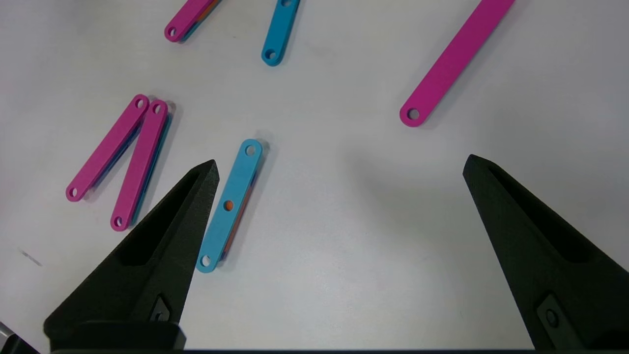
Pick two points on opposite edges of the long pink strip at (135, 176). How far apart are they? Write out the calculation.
Physical size ≈ 12.8 cm
Endpoints: (117, 231), (161, 101)
Size in the image = √((161 - 117)² + (231 - 101)²) = 137 px
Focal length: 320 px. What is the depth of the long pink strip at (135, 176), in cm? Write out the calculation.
Depth = focal length · physical size / size in the image = 320 · 12.8 / 137 = 29.9 cm
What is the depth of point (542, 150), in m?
0.224
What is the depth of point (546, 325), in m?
0.079
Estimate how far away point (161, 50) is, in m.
0.322
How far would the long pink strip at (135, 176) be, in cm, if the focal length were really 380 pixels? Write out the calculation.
Depth = focal length · physical size / size in the image = 380 · 12.8 / 137 = 35.5 cm
